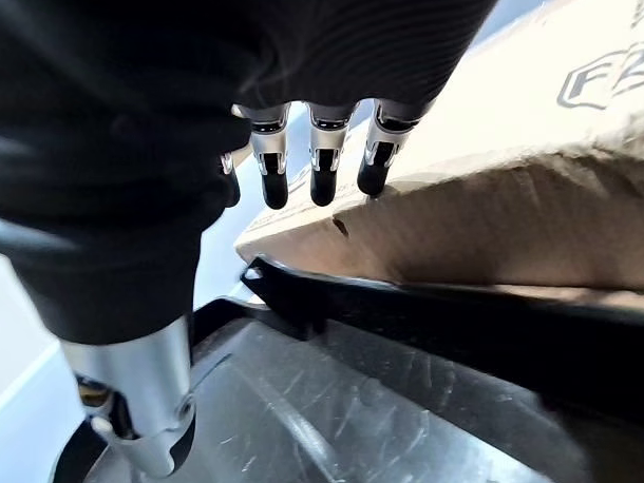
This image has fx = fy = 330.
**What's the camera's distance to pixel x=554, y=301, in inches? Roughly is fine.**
4 inches.

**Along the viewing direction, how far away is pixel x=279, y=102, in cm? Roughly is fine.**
9 centimeters.

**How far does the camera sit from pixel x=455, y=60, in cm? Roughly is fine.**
8 centimeters.

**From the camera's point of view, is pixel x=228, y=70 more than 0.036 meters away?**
Yes.

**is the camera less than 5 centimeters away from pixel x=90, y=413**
No.

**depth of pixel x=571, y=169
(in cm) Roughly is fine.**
10 centimeters.

